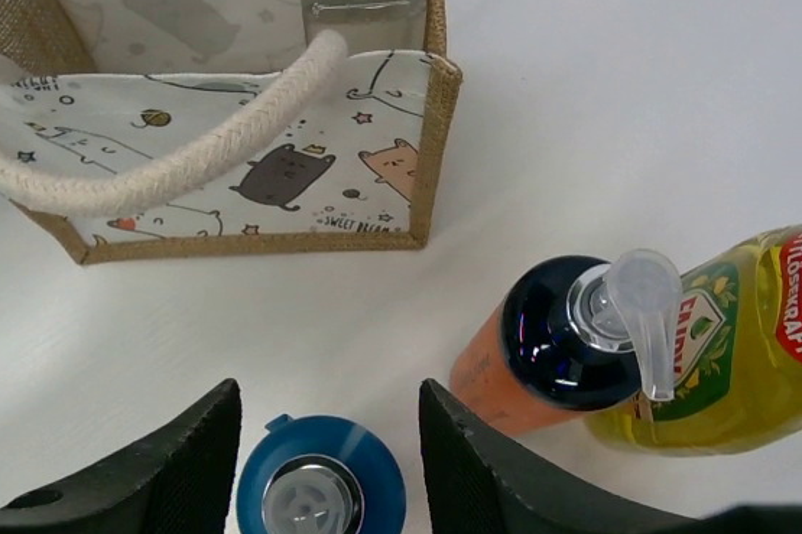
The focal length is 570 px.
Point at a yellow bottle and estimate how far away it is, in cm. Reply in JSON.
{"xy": [739, 360], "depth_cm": 19.2}
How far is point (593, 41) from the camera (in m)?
0.39
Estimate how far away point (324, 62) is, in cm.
15.3
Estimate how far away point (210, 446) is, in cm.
11.1
